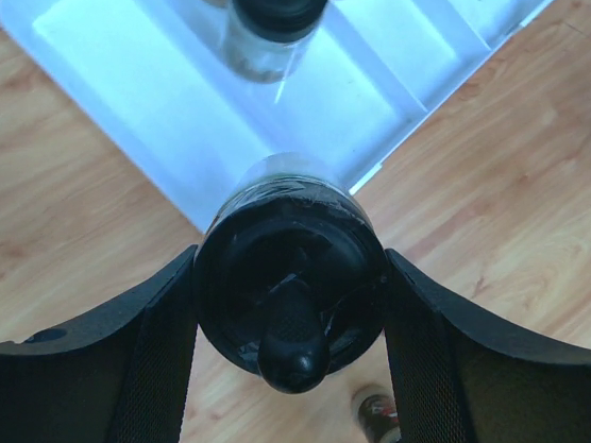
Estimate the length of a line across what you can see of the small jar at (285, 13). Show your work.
Actual size ≈ 5.6 cm
Edge pixels: (229, 7), (320, 18)
Apparent size = sqrt((320 - 229)^2 + (18 - 7)^2) = 92 px
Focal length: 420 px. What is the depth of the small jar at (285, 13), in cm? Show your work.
Distance = focal length * actual size / apparent size = 420 * 5.6 / 92 = 25.6 cm
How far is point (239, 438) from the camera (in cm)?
34.6
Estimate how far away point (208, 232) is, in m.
0.126
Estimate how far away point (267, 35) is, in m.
0.255
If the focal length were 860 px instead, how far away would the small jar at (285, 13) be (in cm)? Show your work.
Distance = focal length * actual size / apparent size = 860 * 5.6 / 92 = 52.3 cm
